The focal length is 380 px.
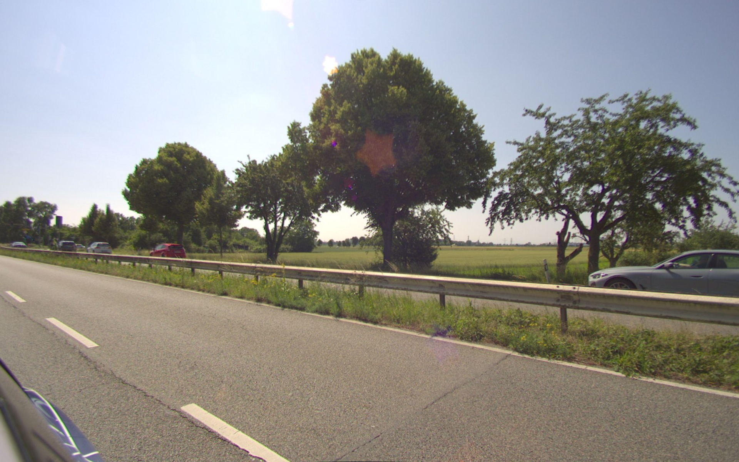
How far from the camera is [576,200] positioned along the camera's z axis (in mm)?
17341

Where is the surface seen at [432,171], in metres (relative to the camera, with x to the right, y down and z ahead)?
(4.22, -3.45, 23.43)

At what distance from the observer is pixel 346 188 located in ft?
81.4

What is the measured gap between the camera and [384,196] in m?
24.5

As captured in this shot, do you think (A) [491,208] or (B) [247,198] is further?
(B) [247,198]

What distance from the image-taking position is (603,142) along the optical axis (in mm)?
14097

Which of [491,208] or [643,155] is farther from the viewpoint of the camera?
[491,208]

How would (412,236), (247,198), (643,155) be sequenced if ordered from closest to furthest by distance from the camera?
1. (643,155)
2. (247,198)
3. (412,236)

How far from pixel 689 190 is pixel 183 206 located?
160 feet

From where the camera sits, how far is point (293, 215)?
31.4 m

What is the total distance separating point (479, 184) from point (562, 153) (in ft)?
29.4

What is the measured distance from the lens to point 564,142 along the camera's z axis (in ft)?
54.4

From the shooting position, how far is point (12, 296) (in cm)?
1042

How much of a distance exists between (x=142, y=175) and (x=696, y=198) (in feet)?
177

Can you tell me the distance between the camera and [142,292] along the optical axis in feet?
36.0

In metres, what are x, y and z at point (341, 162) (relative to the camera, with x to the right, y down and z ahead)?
(-1.31, -3.85, 22.75)

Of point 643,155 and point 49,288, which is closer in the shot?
point 49,288

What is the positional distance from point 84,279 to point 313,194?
52.4 ft

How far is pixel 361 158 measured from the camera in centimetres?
2048

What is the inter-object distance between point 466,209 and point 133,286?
21.3m

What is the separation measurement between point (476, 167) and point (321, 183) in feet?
36.2

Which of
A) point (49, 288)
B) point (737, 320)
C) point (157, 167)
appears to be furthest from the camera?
point (157, 167)

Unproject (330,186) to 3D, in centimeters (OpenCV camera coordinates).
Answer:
(-242, -305, 2760)
